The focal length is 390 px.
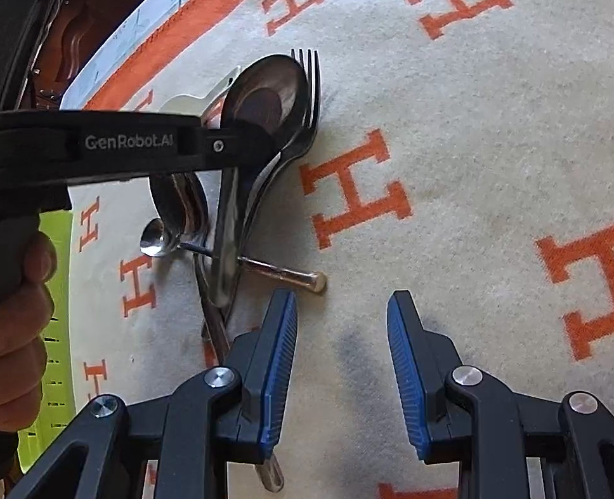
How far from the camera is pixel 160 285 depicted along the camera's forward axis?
0.789 ft

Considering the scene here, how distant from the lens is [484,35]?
142 millimetres

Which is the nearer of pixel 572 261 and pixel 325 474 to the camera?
pixel 572 261

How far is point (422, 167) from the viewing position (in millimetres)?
152

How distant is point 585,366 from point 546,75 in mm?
114

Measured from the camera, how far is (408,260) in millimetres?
149

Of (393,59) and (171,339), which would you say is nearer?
(393,59)

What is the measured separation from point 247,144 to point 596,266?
6.08 inches

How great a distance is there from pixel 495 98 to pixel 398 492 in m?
0.166

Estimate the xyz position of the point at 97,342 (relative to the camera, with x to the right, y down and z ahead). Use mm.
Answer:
(-174, 80, 285)

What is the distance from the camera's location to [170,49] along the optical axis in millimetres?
305

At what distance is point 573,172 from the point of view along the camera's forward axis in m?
0.115

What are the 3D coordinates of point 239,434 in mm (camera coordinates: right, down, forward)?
(-14, 37, 70)

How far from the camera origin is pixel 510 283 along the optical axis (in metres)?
0.124

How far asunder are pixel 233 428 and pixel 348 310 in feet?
0.312

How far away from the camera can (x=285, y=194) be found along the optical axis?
0.191m

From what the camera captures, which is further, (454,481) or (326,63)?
(326,63)
